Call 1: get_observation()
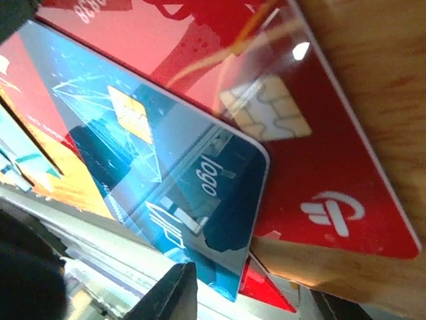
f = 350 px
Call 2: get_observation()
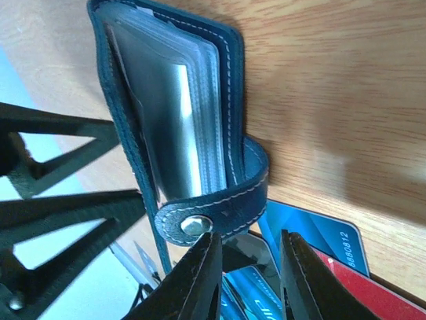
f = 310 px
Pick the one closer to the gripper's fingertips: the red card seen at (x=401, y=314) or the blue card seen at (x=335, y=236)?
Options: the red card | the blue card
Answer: the blue card
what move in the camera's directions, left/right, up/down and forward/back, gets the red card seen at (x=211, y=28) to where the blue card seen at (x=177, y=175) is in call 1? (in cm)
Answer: left: 1.0 centimeters, then down: 1.8 centimeters, then forward: 3.1 centimeters
